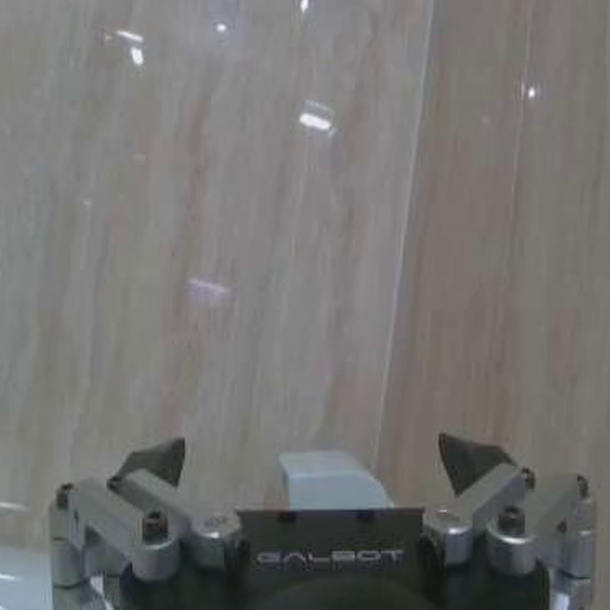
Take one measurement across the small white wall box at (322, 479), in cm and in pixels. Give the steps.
Actual span ≈ 9.7 cm
Edges: (285, 479), (376, 479)
Span in the image = 376 − 285 = 91 px
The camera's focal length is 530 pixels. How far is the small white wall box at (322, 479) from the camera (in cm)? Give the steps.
Depth = focal length × actual span ÷ span in the image = 530 × 9.7 ÷ 91 = 56.5 cm
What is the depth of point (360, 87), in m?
0.732
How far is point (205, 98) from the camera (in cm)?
67.8
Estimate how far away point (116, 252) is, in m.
0.638
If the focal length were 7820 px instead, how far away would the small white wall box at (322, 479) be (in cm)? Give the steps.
Depth = focal length × actual span ÷ span in the image = 7820 × 9.7 ÷ 91 = 833.6 cm
